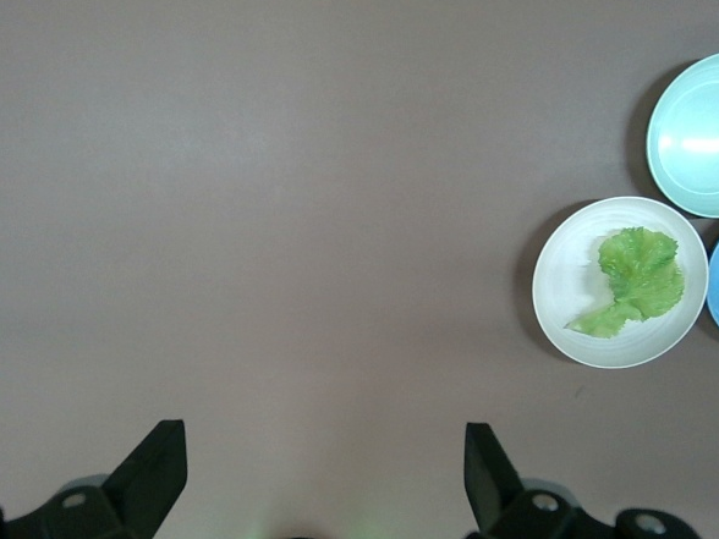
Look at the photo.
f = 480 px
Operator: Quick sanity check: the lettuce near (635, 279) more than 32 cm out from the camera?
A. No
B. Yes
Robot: B. Yes
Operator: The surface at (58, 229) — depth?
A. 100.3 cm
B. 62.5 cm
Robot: B. 62.5 cm
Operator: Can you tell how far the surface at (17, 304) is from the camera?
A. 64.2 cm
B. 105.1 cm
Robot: A. 64.2 cm
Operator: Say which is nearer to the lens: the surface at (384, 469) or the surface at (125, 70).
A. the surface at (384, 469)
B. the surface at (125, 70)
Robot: B. the surface at (125, 70)
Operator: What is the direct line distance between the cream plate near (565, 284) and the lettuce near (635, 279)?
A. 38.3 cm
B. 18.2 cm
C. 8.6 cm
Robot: C. 8.6 cm
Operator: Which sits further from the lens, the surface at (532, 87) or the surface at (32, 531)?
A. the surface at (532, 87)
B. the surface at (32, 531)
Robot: A. the surface at (532, 87)
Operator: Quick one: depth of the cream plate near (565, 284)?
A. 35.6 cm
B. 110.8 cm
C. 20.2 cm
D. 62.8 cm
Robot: D. 62.8 cm
